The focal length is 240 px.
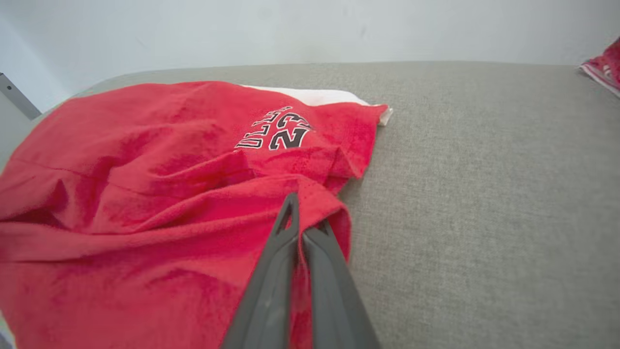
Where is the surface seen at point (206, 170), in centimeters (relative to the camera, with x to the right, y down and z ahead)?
(-6.4, -1.4, 14.7)

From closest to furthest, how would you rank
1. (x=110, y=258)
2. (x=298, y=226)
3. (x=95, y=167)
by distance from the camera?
(x=298, y=226)
(x=110, y=258)
(x=95, y=167)

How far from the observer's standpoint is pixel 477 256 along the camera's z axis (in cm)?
11.4

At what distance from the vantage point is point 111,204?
13.4 cm

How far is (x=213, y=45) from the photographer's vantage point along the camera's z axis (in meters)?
0.544

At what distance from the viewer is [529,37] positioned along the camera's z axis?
0.357 meters

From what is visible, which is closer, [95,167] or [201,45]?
[95,167]

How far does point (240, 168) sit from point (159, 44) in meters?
0.658

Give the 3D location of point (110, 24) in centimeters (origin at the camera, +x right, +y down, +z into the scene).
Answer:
(-52.3, -44.5, 58.9)

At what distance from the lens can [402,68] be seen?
279 millimetres

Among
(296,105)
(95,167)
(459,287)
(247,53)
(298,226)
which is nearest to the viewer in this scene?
(298,226)

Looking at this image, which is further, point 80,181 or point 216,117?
point 216,117

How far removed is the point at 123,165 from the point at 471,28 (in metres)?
0.516

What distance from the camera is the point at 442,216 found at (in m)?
0.131

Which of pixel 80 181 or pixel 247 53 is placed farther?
pixel 247 53

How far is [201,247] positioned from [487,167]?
0.178m

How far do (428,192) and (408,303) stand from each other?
0.223 feet

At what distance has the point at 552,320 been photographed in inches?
3.65

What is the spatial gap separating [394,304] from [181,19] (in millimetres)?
694

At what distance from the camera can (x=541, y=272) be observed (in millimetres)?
105

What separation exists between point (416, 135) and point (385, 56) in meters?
0.354

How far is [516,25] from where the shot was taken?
353 millimetres

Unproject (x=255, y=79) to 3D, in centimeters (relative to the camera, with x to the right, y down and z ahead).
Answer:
(-7.1, -14.9, 30.8)
